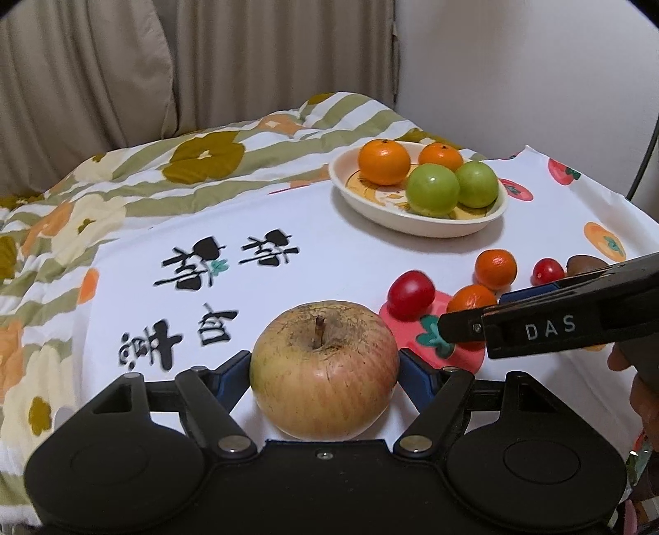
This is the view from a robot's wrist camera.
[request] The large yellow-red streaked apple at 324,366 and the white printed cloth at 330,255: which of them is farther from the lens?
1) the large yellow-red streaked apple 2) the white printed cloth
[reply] 2
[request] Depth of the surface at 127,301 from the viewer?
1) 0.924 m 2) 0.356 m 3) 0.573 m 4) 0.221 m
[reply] 4
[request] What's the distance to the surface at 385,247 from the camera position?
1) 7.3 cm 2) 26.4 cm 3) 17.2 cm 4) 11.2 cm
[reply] 2
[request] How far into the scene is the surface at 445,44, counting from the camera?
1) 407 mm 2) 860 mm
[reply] 2
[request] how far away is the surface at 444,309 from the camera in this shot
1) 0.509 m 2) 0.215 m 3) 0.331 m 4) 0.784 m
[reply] 2
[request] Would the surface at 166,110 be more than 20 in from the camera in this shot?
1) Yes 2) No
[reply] 1
